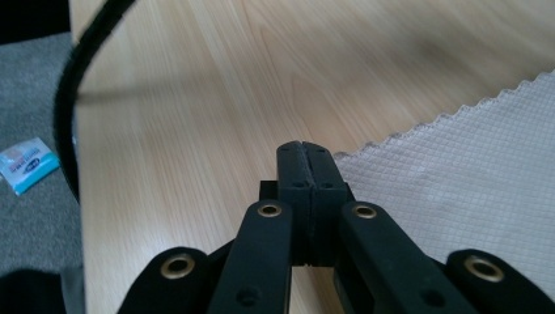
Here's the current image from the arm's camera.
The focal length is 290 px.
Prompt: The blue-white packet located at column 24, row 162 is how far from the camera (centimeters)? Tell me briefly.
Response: 89.5 cm, roughly.

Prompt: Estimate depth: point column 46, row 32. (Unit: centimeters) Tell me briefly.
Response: 127.2 cm from the camera.

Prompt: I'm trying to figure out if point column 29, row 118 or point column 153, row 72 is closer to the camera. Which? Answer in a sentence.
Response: Point column 153, row 72 is closer.

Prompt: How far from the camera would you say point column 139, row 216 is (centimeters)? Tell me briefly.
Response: Approximately 14.0 cm.

